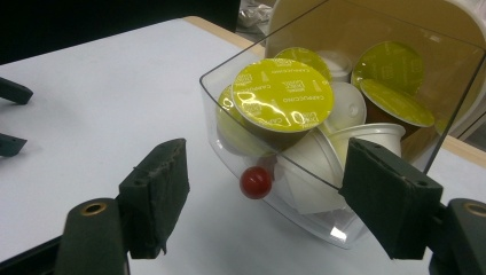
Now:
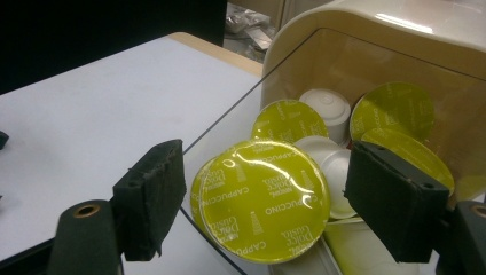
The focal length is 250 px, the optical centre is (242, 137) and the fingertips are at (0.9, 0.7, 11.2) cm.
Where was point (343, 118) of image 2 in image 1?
[346, 71]
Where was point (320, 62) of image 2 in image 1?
[328, 28]
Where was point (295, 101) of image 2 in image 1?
[306, 50]
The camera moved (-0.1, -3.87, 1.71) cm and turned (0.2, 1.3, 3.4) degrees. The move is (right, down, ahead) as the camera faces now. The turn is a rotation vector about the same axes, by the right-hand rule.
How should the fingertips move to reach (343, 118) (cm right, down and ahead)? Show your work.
In image 1: (346, 71)
Lens distortion: small
Without the rotation = (346, 71) rotated by (-0.2, -1.3, -3.4) degrees = (335, 67)
Shift in y = 67 - 118 = -51 px
Pixels from centre = 67 - 137 = -70 px
Depth = (focal length * move down - pixels from centre * move ahead) / shift = (250 * (-3.87) - (-70) * 1.71) / (-51) = (-967.5 - (-119.7)) / (-51) = -847.8 / (-51) = 16.6 cm
Right of the camera = (x - centre x) * depth / focal length = (343 - 242) * 16.6 / 250 = 6.7 cm
Down from the camera = (y - centre y) * depth / focal length = (118 - 137) * 16.6 / 250 = -1.3 cm
Offset = (right, down, depth) - fingertips = (6.7, -1.3, 16.6) - (0.9, 0.7, 11.2) = (5.8, -2.0, 5.4) cm
Between the fingers? no
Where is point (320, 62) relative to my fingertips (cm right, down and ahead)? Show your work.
In image 1: (328, 28)
Lens distortion: small
Without the rotation = (328, 28) rotated by (-0.2, -1.3, -3.4) degrees = (315, 25)
Shift in y = 25 - 62 = -37 px
Pixels from centre = 25 - 137 = -112 px
Depth = (focal length * move down - pixels from centre * move ahead) / shift = (250 * (-3.87) - (-112) * 1.71) / (-37) = (-967.5 - (-191.52)) / (-37) = -775.98 / (-37) = 21.0 cm
Right of the camera = (x - centre x) * depth / focal length = (320 - 242) * 21.0 / 250 = 6.6 cm
Down from the camera = (y - centre y) * depth / focal length = (62 - 137) * 21.0 / 250 = -6.3 cm
Offset = (right, down, depth) - fingertips = (6.6, -6.3, 21.0) - (0.9, 0.7, 11.2) = (5.7, -7.0, 9.8) cm
Between the fingers? no
